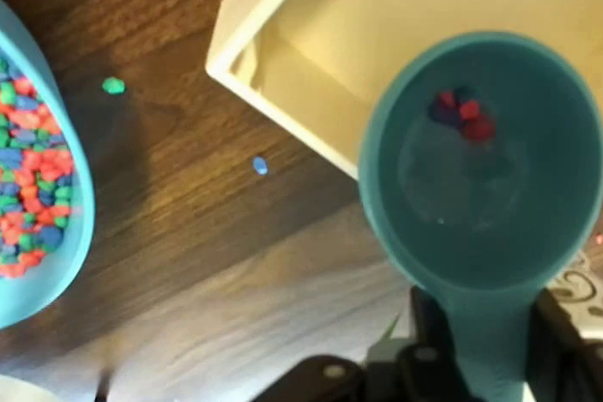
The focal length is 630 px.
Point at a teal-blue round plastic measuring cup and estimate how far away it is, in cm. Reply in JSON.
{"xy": [466, 207], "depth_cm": 17.2}
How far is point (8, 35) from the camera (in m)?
0.184
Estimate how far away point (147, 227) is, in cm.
31.7
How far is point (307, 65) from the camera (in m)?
0.250
